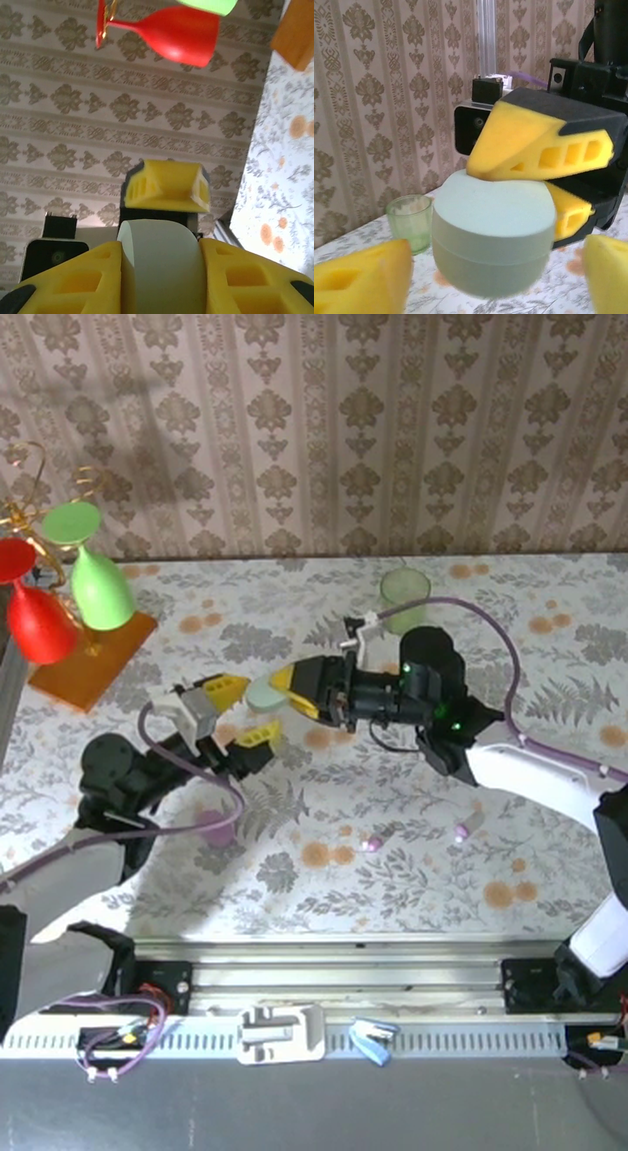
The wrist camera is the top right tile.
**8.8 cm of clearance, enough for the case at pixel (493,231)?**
Yes

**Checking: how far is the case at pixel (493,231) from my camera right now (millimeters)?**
About 77 mm

